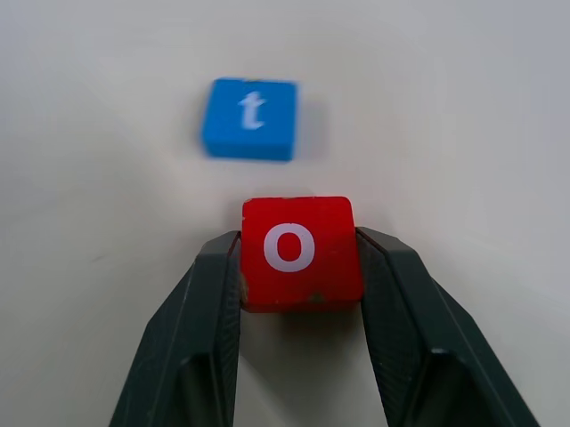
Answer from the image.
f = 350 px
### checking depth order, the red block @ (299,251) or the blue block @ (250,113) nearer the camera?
the red block

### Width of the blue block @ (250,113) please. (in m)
about 0.029 m

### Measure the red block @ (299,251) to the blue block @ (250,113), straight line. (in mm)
about 50 mm

